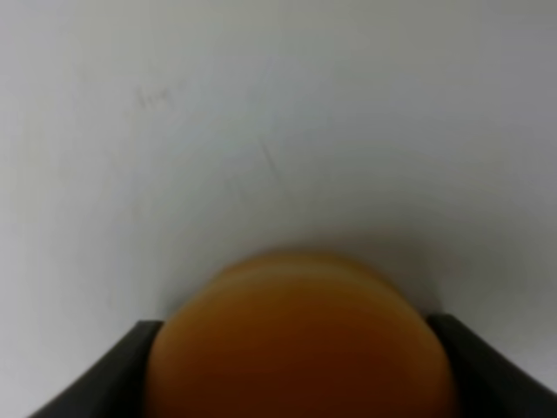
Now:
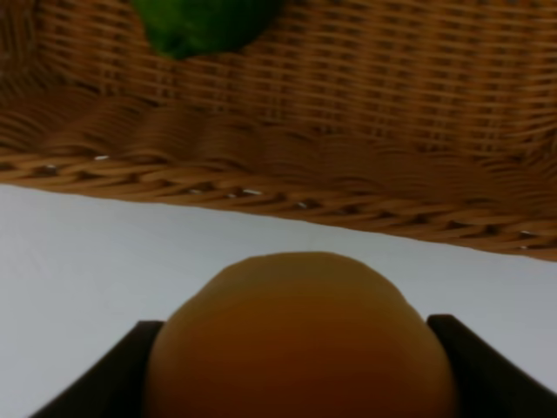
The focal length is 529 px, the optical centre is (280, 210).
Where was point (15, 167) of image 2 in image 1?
out of view
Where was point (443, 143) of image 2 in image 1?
out of view
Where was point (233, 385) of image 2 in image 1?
moved
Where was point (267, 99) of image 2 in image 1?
out of view
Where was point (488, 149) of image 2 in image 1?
out of view
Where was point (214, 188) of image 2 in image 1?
out of view
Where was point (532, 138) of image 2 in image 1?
out of view
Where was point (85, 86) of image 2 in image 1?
out of view
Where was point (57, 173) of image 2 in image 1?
out of view
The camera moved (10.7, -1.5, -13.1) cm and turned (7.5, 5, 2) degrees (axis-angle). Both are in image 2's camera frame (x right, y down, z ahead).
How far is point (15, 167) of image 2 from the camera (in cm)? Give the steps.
In image 1: out of view, so can't triangulate
Depth ≈ 18.3 cm
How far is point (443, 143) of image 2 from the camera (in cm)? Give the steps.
In image 1: out of view, so can't triangulate
Depth ≈ 25.0 cm
